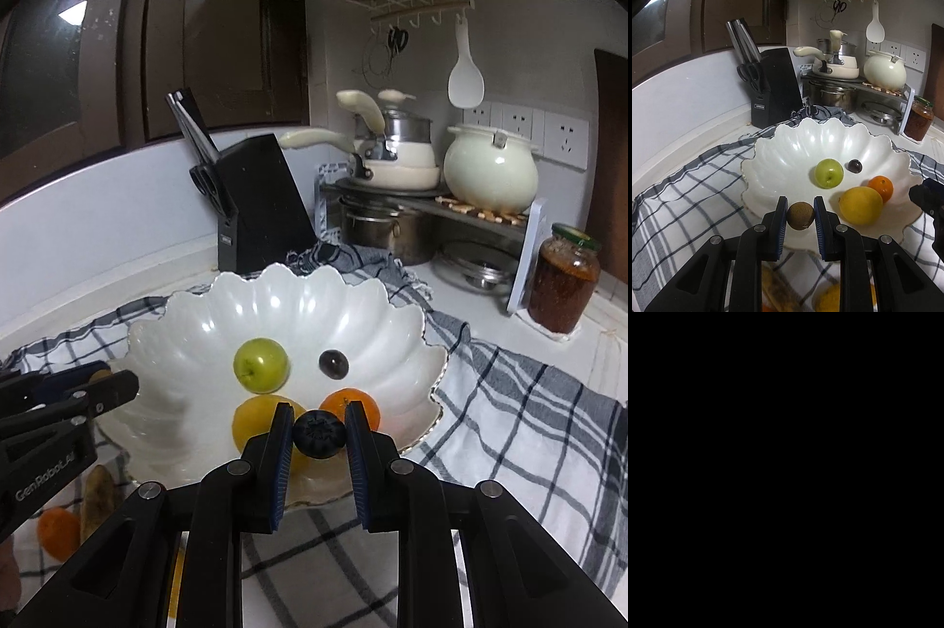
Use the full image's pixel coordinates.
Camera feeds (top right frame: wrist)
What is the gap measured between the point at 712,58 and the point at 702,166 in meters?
0.29

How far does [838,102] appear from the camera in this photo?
46.1cm

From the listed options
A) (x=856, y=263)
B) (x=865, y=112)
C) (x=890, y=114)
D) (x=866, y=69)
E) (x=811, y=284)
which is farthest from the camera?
(x=865, y=112)

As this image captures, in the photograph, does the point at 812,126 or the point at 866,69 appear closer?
the point at 812,126

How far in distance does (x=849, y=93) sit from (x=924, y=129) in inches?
11.60

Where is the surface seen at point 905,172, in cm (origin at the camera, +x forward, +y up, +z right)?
(19.8, -2.7, 20.5)

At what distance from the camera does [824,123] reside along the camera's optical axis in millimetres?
314

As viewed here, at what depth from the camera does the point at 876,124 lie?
0.45 m

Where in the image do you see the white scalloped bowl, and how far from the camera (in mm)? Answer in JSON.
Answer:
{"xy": [778, 168], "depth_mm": 271}

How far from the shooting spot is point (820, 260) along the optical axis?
15.4 cm

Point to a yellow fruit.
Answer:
(830,297)

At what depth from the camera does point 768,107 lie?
1.241 feet

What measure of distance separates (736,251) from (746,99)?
1.517 feet

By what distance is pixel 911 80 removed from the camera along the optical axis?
0.37 metres

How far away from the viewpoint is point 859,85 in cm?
39.5

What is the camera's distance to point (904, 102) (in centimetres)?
32.0

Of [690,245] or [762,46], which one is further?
[762,46]

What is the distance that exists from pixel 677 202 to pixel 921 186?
39.4 cm

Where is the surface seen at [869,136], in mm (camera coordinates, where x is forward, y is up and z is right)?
(278, 44, 173)

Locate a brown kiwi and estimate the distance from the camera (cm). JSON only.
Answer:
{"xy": [801, 215], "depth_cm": 10.1}
